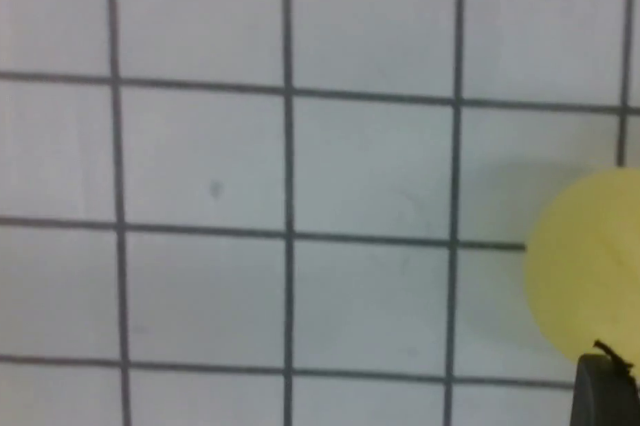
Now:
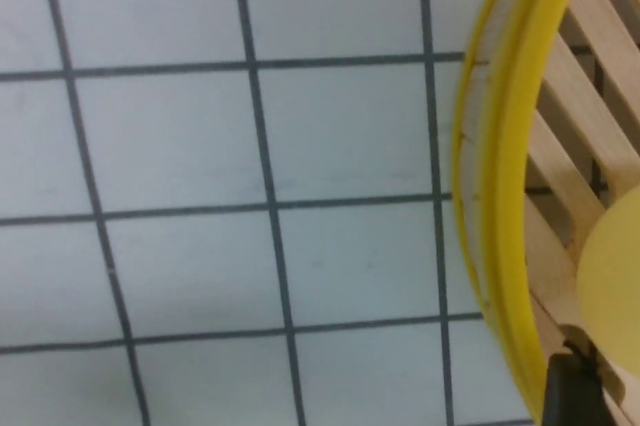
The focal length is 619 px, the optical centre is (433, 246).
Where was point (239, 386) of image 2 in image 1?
out of view
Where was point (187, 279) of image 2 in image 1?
out of view
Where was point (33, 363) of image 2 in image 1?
out of view
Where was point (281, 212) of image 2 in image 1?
hidden
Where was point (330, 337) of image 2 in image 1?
out of view
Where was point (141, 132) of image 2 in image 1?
[508, 303]
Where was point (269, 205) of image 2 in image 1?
hidden
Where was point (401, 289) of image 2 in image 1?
out of view
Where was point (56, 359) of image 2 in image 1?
out of view
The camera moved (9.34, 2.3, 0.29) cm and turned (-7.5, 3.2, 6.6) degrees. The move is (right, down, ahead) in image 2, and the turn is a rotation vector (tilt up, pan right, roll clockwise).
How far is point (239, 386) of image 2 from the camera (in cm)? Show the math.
Match in image 1: out of view, so can't triangulate
Depth ~ 19.9 cm
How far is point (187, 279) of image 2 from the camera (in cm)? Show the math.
Match in image 1: out of view, so can't triangulate
Depth ~ 18.7 cm
